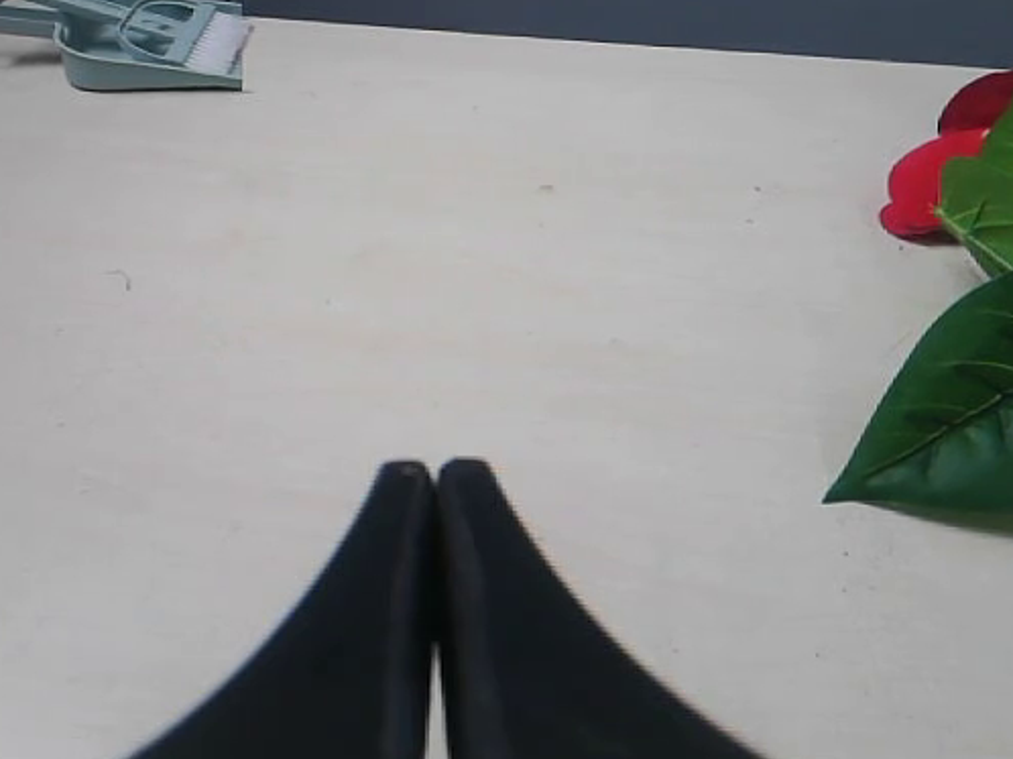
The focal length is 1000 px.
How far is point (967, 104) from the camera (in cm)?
48.0
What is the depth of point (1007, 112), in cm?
42.2
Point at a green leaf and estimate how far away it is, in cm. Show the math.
Location: (969, 432)
Opposite edges: (949, 308), (949, 507)
Size in the image = 507 - 308 = 199 px
True size ≈ 6.4 cm
Depth = focal length × true size / size in the image = 1000 × 6.4 / 199 = 32.2 cm
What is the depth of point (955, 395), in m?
0.334
